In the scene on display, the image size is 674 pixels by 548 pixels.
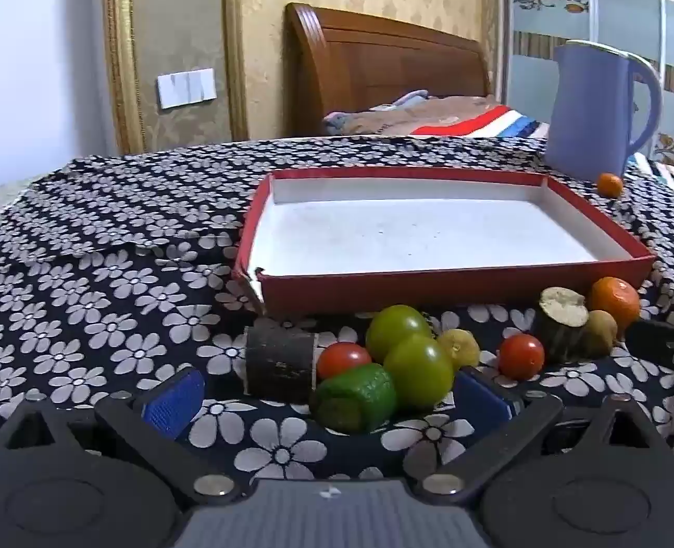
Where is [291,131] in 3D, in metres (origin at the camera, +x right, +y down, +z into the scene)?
(-0.157, -0.501, 1.309)

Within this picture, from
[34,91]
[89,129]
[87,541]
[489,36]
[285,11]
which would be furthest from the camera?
[489,36]

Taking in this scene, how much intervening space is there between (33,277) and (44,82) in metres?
0.738

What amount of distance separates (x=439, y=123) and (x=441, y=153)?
81.1cm

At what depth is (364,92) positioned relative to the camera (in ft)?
4.501

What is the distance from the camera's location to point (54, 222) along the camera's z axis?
15.08 inches

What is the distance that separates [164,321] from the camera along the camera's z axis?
0.236 metres

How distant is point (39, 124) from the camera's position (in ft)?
2.270

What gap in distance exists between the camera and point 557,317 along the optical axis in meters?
0.200

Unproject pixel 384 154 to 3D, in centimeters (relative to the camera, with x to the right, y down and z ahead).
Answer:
(7.0, -17.5, 55.4)

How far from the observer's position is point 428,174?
1.283 feet

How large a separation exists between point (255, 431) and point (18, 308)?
0.247 m

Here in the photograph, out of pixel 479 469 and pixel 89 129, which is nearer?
pixel 479 469

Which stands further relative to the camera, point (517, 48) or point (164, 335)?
point (517, 48)

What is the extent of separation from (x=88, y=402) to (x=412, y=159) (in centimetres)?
50.6

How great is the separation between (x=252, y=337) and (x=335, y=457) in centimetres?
6.9

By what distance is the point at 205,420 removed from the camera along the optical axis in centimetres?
16.1

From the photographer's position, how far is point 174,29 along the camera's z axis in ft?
2.649

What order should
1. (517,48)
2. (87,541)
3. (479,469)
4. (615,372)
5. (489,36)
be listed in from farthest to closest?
(517,48) > (489,36) > (615,372) > (479,469) > (87,541)

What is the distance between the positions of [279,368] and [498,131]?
1634 mm

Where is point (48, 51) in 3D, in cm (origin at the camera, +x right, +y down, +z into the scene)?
(-69.3, -54.1, 63.0)

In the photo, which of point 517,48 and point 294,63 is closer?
point 294,63

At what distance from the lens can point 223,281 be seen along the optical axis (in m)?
0.274
